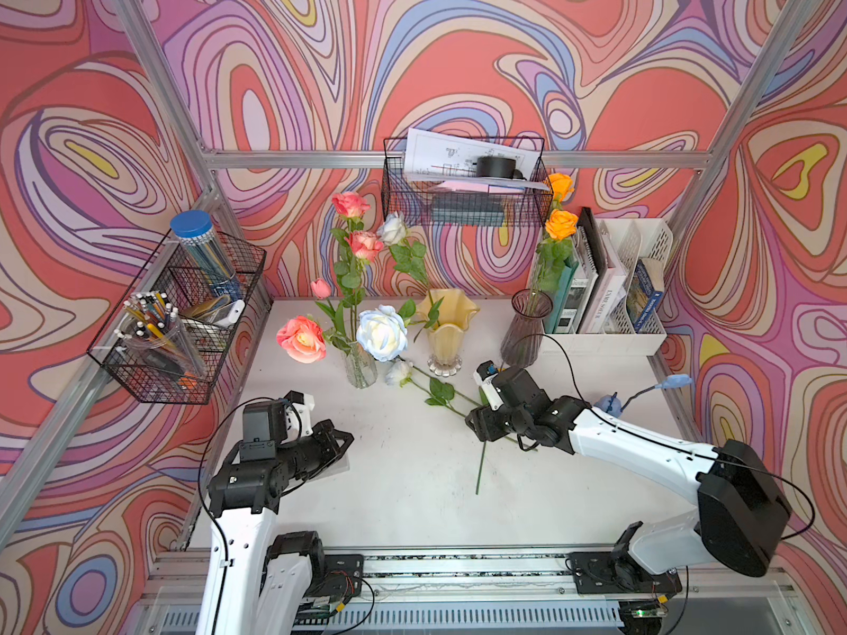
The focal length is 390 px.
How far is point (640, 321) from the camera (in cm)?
105.2
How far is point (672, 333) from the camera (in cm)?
108.3
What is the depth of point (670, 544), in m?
0.556
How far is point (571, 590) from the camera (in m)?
0.746
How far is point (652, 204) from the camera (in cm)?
102.8
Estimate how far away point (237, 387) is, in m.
1.081
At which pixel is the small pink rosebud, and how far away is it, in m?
(322, 289), 0.821 m
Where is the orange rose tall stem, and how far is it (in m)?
(561, 191), 0.869 m
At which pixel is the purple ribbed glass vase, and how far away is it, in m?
(529, 308), 0.976 m
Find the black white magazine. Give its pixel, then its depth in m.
(592, 238), 0.941 m
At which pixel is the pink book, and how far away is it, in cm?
(610, 287), 93.3 cm
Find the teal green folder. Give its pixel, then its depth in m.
(559, 294), 0.920 m
